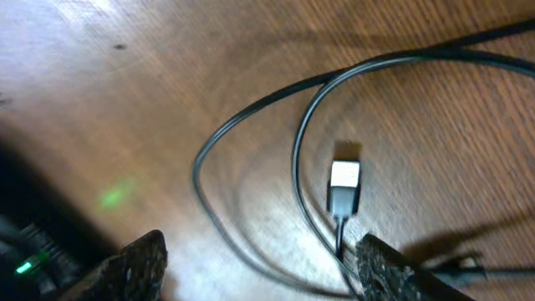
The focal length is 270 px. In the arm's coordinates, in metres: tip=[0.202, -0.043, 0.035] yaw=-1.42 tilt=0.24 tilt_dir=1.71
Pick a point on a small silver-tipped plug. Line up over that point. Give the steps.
Small silver-tipped plug: at (344, 186)
Where the gripper would land: (288, 179)
Offset right in the image ≈ 0.026 m
Offset up in the image ≈ 0.005 m, ignoring height (the point only appears below the landing spot because of the viewpoint)
Image right, in the arm's axes = (cos(yaw), sin(yaw)) = (cos(-1.42), sin(-1.42)) = (0.150, -0.989)
Image up, in the arm's axes = (-sin(yaw), cos(yaw)) = (0.989, 0.150)
Move = offset right × image right + offset up × image up = 0.026 × (0.150, -0.989) + 0.005 × (0.989, 0.150) = (0.009, -0.025) m
Goal = tip + move = (0.202, -0.043) + (0.009, -0.025) = (0.211, -0.068) m
Length of the move = √(0.009² + (-0.025)²) = 0.027 m
Lined up to begin with (within 0.02 m)? 0.027 ≥ 0.02, so no
